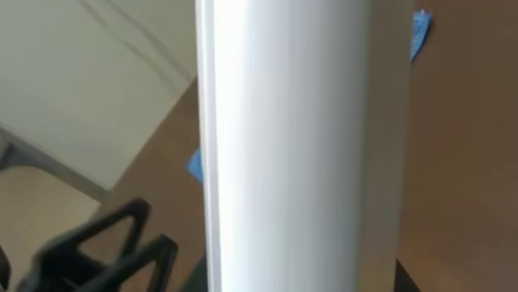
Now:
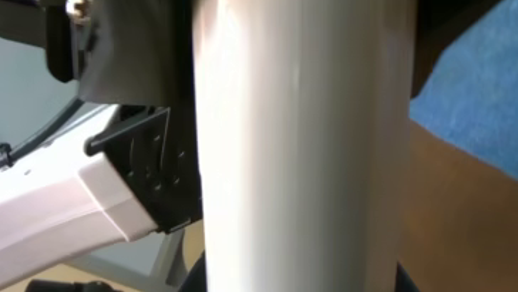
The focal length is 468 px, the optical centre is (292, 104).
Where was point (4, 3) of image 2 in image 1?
moved
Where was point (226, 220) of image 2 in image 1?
moved
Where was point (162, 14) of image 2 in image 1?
moved
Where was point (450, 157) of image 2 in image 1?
hidden
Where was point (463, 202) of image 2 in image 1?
hidden
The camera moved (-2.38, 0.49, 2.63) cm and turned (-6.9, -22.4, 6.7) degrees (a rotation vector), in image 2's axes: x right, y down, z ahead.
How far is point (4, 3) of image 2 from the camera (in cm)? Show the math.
Same point in image 1: it moved, so can't triangulate
Depth ≈ 20.0 cm
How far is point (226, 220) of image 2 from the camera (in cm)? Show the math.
Same point in image 1: it moved, so can't triangulate
Depth ≈ 6.2 cm
